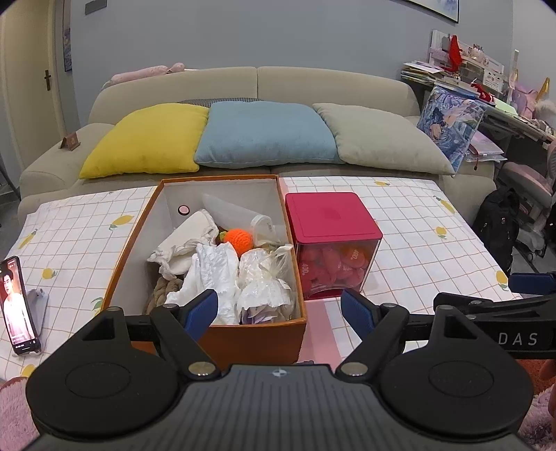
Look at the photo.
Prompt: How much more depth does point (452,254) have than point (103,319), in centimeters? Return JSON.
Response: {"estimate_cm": 38.8}

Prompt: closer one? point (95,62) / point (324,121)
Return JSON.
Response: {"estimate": "point (324,121)"}

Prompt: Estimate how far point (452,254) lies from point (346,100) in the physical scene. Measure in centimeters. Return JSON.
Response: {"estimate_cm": 110.1}

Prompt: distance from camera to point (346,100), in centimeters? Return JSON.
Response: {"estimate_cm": 125.8}

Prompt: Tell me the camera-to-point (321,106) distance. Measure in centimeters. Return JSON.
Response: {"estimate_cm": 92.0}

